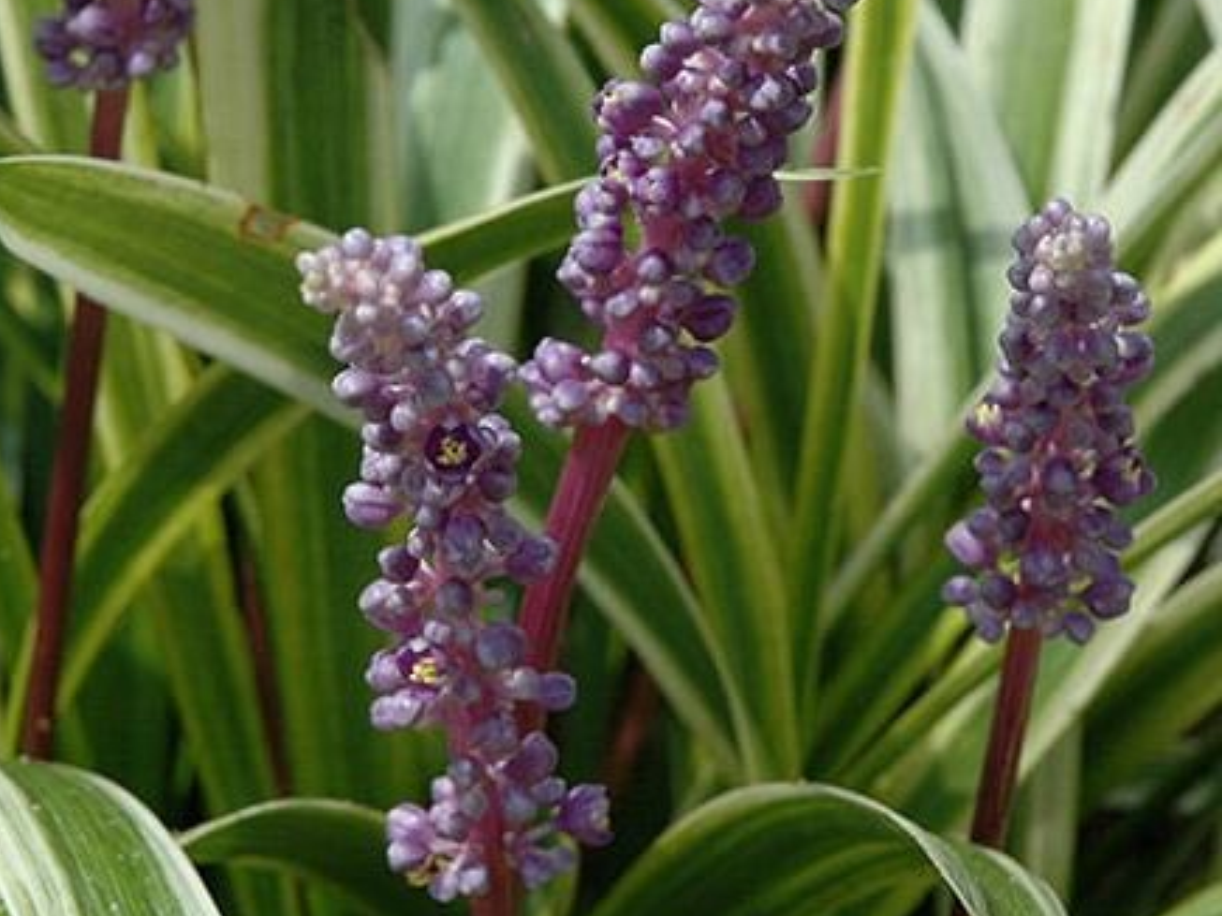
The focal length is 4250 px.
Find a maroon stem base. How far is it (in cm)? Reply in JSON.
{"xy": [68, 476], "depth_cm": 57.9}
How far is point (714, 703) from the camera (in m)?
0.610
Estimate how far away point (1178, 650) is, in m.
0.629
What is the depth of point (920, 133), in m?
0.693
